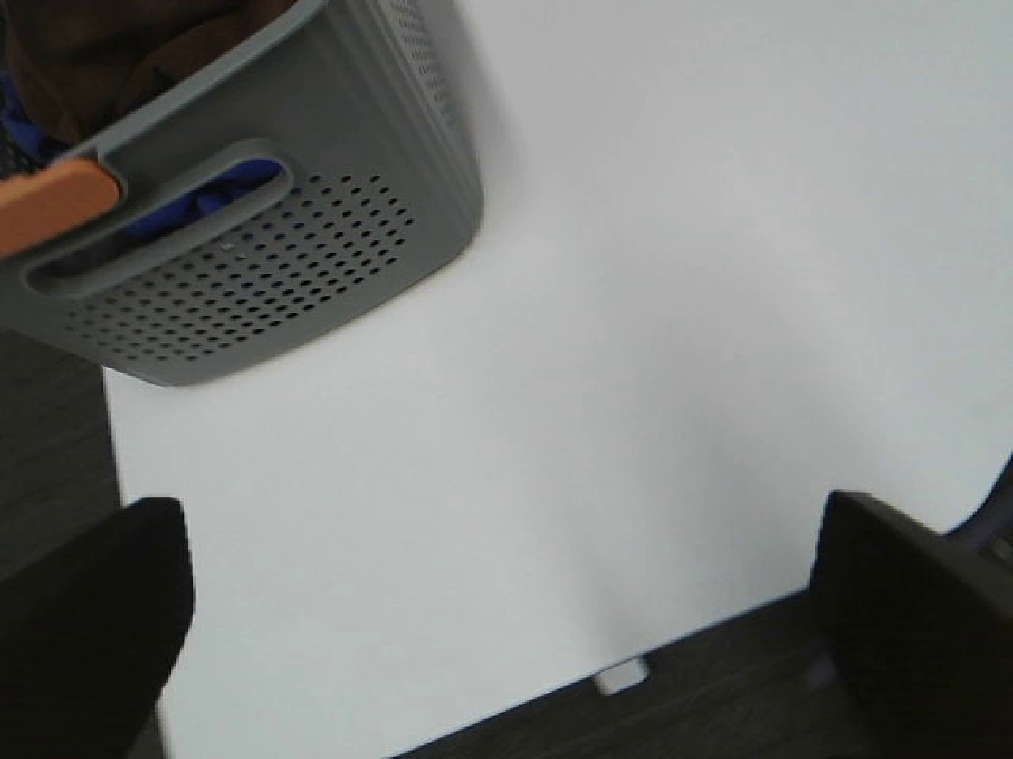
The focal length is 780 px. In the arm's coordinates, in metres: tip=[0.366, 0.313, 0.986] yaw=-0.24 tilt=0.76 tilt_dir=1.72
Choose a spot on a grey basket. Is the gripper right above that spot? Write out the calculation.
Grey basket: pixel (287, 269)
Where the gripper would land: (681, 592)
Gap right in the picture ≈ -0.172 m
Gap up in the picture ≈ 0.147 m
Picture right, in the arm's axes = (cos(yaw), sin(yaw)) = (cos(-0.24), sin(-0.24)) = (0.971, -0.238)
Picture up, in the arm's axes = (-sin(yaw), cos(yaw)) = (0.238, 0.971)
Move = gap right × picture right + gap up × picture up = -0.172 × (0.971, -0.238) + 0.147 × (0.238, 0.971) = (-0.132, 0.184) m
Target = tip + move = (0.366, 0.313) + (-0.132, 0.184) = (0.234, 0.497) m
Length of the move = √((-0.132)² + 0.184²) = 0.226 m
Lined up (within 0.02 m)? 0.226 ≥ 0.02, so no
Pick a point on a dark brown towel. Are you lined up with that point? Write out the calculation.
Dark brown towel: pixel (95, 54)
Where the gripper would land: (681, 592)
Gap right in the picture ≈ -0.275 m
Gap up in the picture ≈ 0.267 m
Picture right, in the arm's axes = (cos(yaw), sin(yaw)) = (cos(-0.24), sin(-0.24)) = (0.971, -0.238)
Picture up, in the arm's axes = (-sin(yaw), cos(yaw)) = (0.238, 0.971)
Move = gap right × picture right + gap up × picture up = -0.275 × (0.971, -0.238) + 0.267 × (0.238, 0.971) = (-0.203, 0.325) m
Target = tip + move = (0.366, 0.313) + (-0.203, 0.325) = (0.163, 0.638) m
Length of the move = √((-0.203)² + 0.325²) = 0.383 m
Lined up (within 0.02 m)? 0.383 ≥ 0.02, so no
